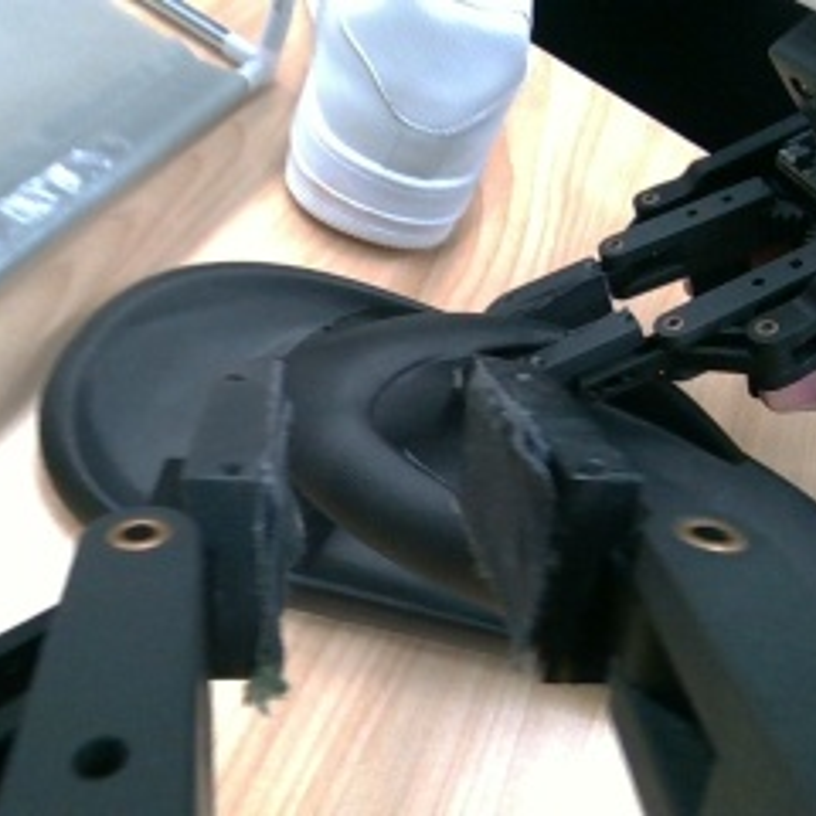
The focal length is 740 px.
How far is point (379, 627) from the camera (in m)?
0.23
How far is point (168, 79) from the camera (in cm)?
32.8
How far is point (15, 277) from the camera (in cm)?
25.9
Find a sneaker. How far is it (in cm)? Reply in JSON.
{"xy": [419, 59], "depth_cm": 25.1}
